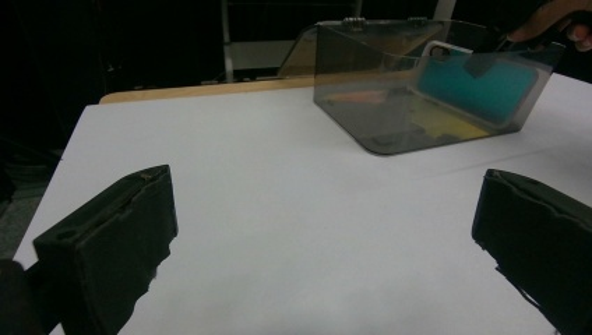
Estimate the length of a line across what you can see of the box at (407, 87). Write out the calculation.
Physical size ≈ 25.9 cm
Edge pixels: (314, 87), (543, 87)
Size in the image = 543 - 314 = 229 px
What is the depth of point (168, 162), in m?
0.284
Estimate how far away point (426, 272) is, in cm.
19.5
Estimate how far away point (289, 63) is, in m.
0.470
